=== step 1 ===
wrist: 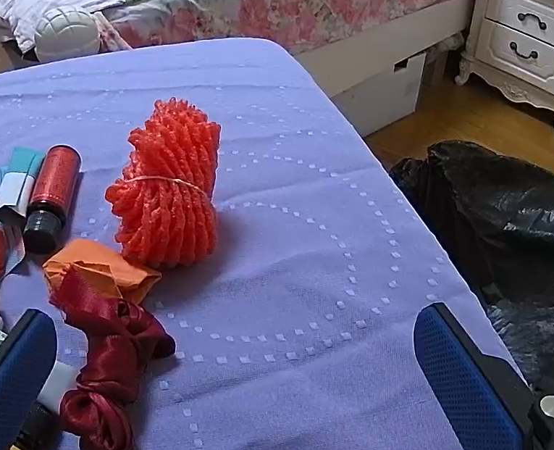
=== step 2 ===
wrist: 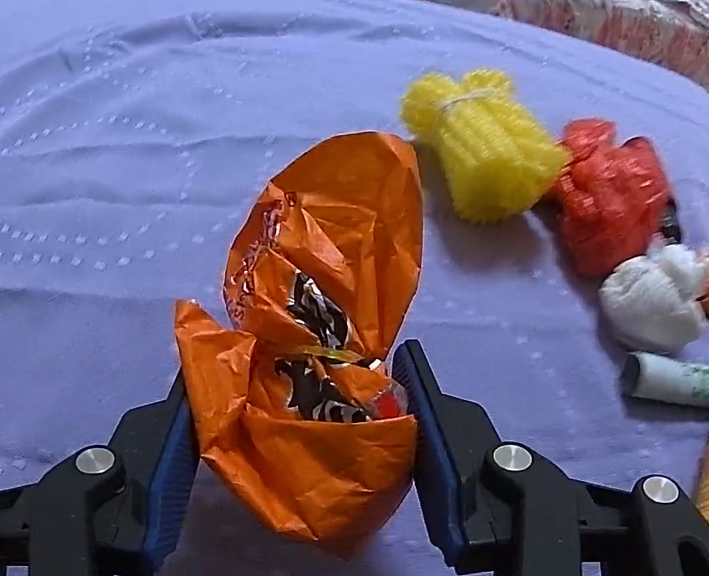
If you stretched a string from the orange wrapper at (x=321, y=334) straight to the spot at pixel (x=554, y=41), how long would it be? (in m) 0.390m.
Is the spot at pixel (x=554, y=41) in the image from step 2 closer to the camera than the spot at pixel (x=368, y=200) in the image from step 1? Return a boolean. False
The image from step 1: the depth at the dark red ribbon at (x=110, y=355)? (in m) 0.153m.
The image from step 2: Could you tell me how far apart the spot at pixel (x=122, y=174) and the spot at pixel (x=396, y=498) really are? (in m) 0.175m.
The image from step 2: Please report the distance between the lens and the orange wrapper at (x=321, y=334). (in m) 0.102m.
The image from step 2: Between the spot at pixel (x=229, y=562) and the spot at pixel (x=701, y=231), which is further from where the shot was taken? The spot at pixel (x=701, y=231).
